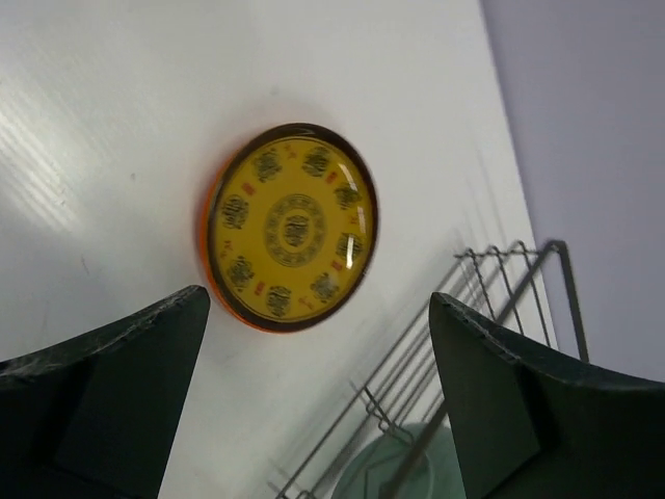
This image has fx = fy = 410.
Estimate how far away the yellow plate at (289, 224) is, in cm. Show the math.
Physical size ≈ 15.0 cm
Edges: (248, 324), (331, 131)
Apparent size = sqrt((331 - 248)^2 + (324 - 131)^2) = 210 px
Depth = focal length * physical size / apparent size = 410 * 15.0 / 210 = 29.3 cm
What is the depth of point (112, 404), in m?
0.088
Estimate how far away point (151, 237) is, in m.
0.248
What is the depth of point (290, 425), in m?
0.339
